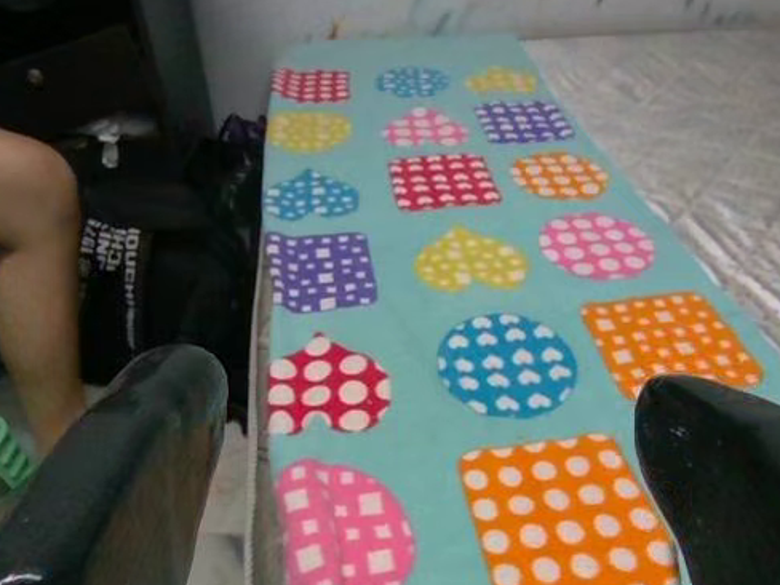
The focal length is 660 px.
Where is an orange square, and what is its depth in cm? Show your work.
Pixel: (664, 333)
Edges: (600, 351), (737, 338)
Size in pixels = sqrt((737 - 600)^2 + (351 - 338)^2) = 138 px
True size: about 13.7 cm
Distance = focal length * true size / size in pixels = 660 * 13.7 / 138 = 65.5 cm
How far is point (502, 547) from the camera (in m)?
0.470
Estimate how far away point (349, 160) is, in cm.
91.2
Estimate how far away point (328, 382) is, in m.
0.603
